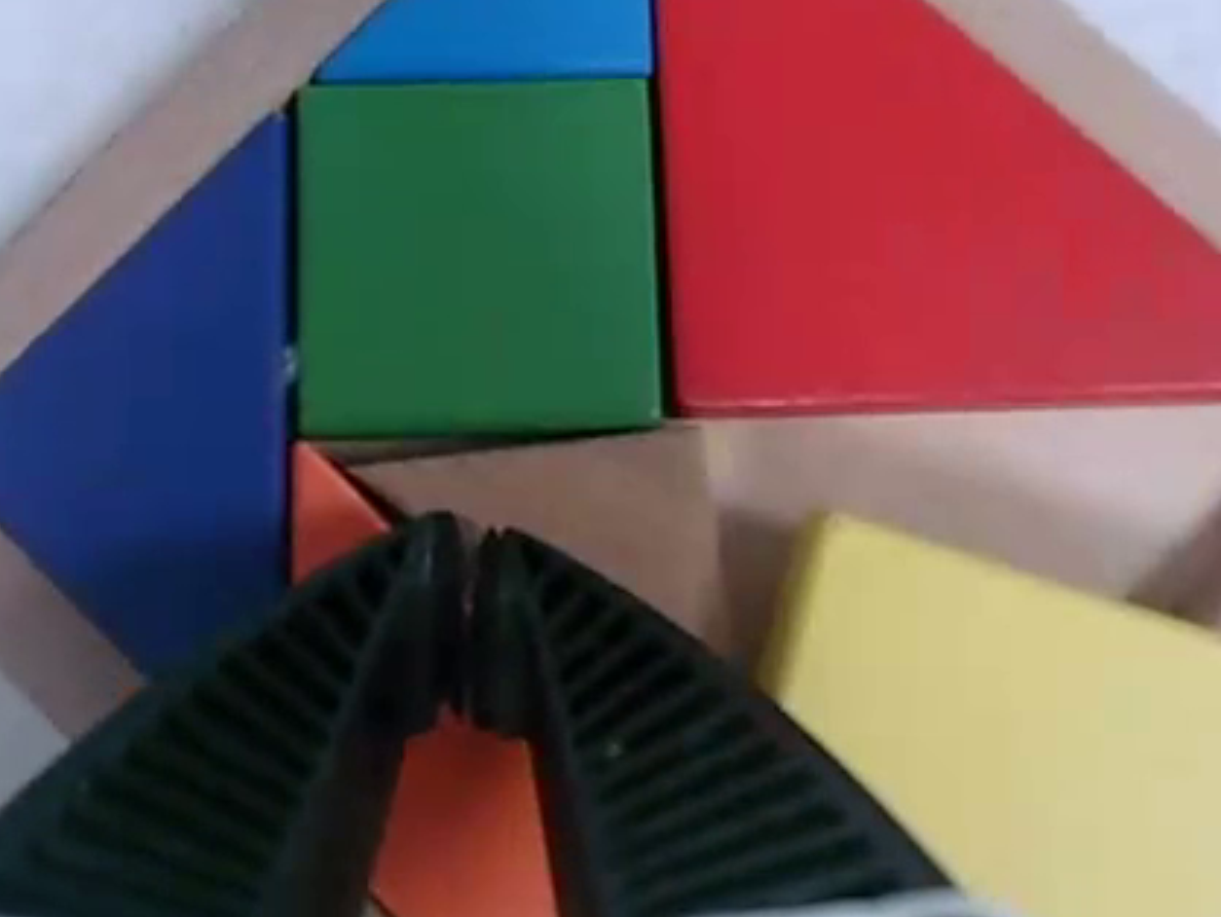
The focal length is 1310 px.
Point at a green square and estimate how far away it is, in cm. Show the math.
Position in the image: (474, 220)
Endpoints: (298, 261), (651, 256)
Size in pixels = √((651 - 298)² + (261 - 256)²) = 353 px
Physical size ≈ 3.5 cm
Depth = focal length · physical size / size in pixels = 1310 · 3.5 / 353 = 13.0 cm
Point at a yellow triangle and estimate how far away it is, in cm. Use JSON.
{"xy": [1123, 775], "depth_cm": 11.9}
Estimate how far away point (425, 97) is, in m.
0.132
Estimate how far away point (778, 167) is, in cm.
13.3
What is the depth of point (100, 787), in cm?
9.0
